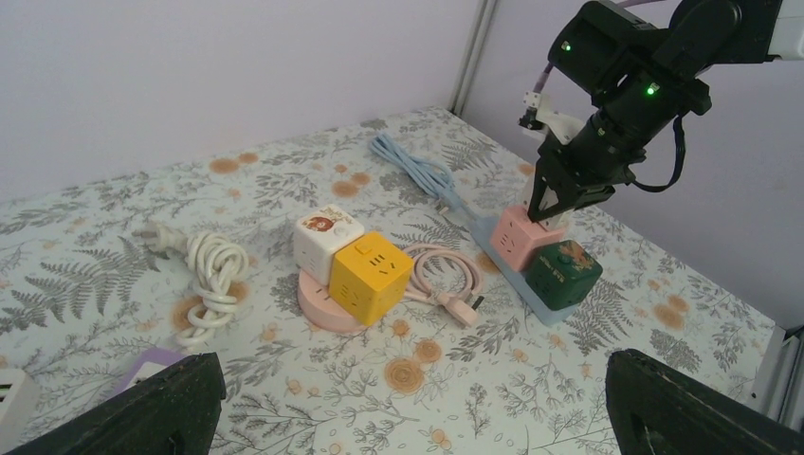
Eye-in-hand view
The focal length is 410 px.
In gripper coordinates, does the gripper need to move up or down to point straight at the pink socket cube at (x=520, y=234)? down
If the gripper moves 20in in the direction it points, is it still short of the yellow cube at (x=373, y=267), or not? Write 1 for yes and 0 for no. 0
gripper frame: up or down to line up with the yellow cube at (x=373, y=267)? down
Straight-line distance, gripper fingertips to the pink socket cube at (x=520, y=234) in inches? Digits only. 16.6
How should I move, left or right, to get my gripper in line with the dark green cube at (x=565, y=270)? right
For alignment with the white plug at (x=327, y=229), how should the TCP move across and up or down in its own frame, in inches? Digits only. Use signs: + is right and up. -3.3, -4.3
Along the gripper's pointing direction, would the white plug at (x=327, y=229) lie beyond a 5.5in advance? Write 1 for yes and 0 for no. 1
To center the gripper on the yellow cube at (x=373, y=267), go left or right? left
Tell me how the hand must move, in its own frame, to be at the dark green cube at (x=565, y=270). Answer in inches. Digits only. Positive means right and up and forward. 6.8, -6.4, 12.5
